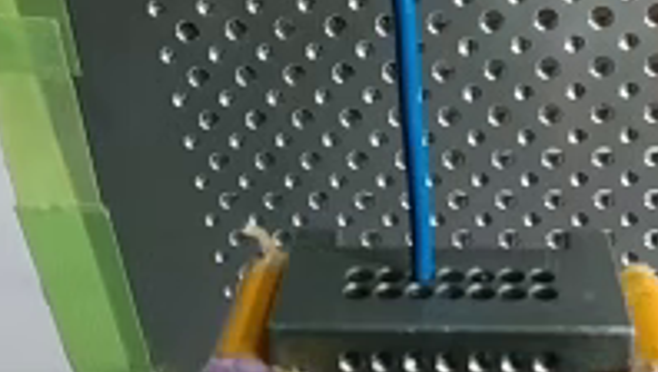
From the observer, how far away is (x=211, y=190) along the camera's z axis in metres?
0.44

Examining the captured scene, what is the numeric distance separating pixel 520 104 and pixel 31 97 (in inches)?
7.99

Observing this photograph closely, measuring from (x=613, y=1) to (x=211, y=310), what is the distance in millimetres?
237

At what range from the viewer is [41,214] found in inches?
18.38

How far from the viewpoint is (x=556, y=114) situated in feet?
1.26

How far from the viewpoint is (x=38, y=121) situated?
438mm

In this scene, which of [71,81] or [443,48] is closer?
[443,48]

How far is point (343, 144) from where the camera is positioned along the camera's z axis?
410mm

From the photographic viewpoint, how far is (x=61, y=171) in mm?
450

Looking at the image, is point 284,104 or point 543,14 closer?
point 543,14

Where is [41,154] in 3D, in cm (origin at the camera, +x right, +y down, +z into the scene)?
(-12.3, -1.4, 44.7)

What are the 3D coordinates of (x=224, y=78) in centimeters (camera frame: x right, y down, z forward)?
(-4.2, -4.3, 40.5)

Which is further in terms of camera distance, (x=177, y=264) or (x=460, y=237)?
(x=177, y=264)

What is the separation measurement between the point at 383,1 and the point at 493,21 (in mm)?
42

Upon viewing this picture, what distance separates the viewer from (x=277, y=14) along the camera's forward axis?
384 millimetres

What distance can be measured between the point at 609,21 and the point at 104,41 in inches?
7.79

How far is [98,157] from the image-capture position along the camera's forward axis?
442 mm
